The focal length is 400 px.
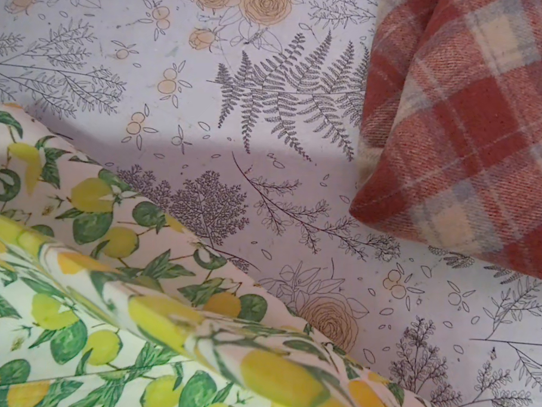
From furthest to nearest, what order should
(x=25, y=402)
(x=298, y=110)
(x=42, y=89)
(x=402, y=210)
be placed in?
1. (x=42, y=89)
2. (x=298, y=110)
3. (x=25, y=402)
4. (x=402, y=210)

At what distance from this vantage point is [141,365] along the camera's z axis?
24.4cm

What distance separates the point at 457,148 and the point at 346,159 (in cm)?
8.0

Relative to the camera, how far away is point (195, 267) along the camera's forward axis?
245 mm

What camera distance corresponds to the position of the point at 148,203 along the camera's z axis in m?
0.270

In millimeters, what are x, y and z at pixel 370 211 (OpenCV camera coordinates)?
(60, 5, 232)

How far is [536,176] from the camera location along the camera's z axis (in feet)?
0.723

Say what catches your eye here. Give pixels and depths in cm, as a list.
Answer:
- lemon skirt [43,369]: 25.6 cm

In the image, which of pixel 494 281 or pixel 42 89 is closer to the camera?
pixel 494 281

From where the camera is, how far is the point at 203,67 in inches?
12.67

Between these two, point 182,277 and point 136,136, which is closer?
point 182,277

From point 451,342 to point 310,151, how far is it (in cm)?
15.4

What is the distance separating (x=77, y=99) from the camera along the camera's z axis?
32.7cm

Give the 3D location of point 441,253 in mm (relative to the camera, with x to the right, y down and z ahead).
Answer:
(115, 31, 252)

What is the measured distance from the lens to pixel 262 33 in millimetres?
325

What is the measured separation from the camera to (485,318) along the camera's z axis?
23.4cm

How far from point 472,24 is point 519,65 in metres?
0.041

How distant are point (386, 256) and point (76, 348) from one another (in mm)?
188
